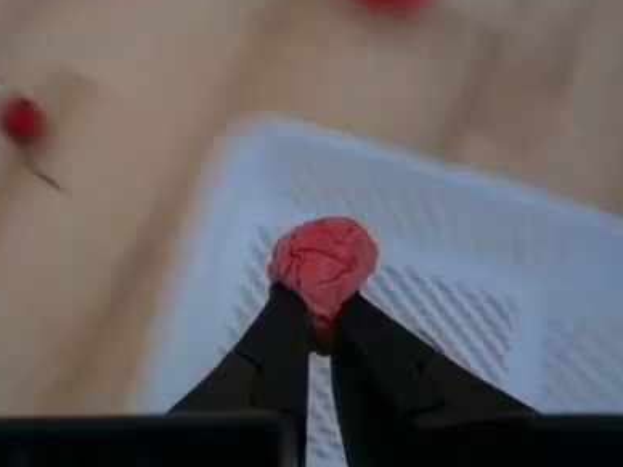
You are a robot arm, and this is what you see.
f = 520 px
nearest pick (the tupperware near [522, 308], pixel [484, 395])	Pixel [484, 395]
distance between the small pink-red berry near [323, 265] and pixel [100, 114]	8.6 inches
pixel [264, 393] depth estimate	2.5 inches
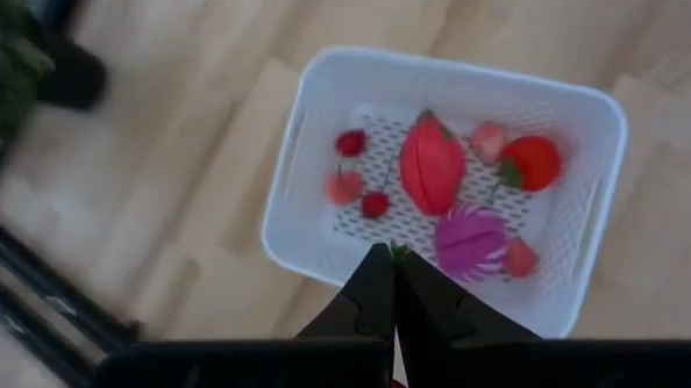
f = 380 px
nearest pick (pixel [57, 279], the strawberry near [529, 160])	The strawberry near [529, 160]
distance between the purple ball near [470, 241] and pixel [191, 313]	10.7 inches
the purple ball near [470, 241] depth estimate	9.8 inches
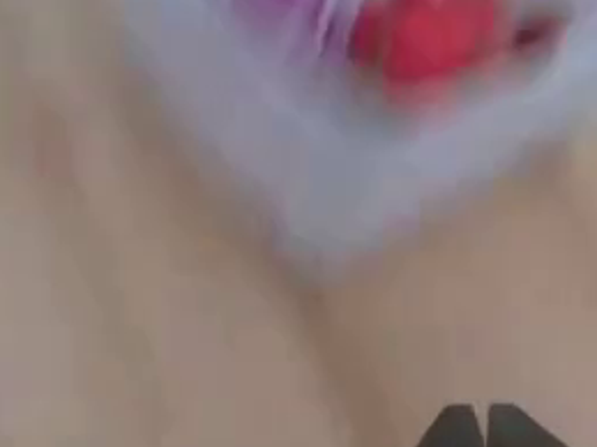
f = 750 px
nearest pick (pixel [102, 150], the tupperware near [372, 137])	The tupperware near [372, 137]
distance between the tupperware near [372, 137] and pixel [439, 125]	1.1 inches
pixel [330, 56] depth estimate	11.7 inches
